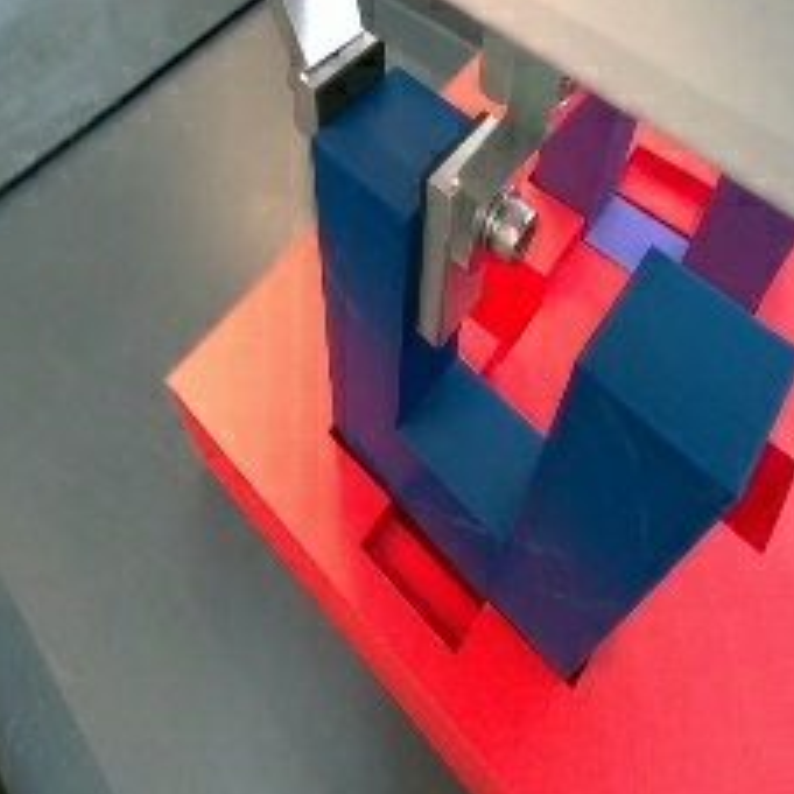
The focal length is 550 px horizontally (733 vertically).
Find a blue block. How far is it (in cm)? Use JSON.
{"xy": [666, 417], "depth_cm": 9.4}
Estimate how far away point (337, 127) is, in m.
0.13
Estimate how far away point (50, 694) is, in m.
0.22
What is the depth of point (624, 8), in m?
0.07
